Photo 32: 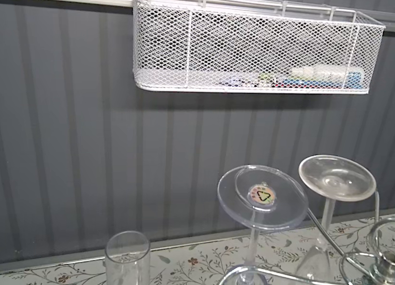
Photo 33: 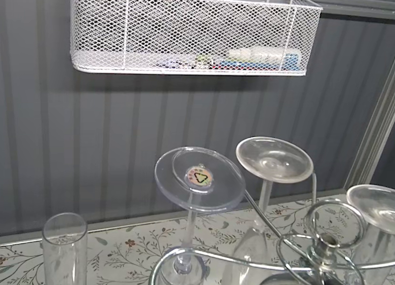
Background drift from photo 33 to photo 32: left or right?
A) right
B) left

A

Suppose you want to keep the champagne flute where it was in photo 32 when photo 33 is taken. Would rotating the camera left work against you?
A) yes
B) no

B

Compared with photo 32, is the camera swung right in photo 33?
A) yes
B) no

A

